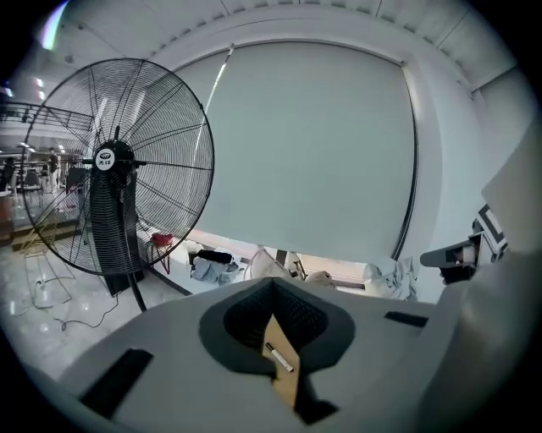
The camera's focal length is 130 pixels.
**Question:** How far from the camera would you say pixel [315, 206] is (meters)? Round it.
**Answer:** around 0.80 meters

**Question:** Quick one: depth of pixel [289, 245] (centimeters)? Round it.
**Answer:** around 87 centimeters

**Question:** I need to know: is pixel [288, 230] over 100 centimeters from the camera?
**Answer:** no

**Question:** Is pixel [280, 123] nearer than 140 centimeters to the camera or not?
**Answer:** yes

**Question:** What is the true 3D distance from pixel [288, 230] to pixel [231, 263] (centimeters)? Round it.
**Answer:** around 45 centimeters

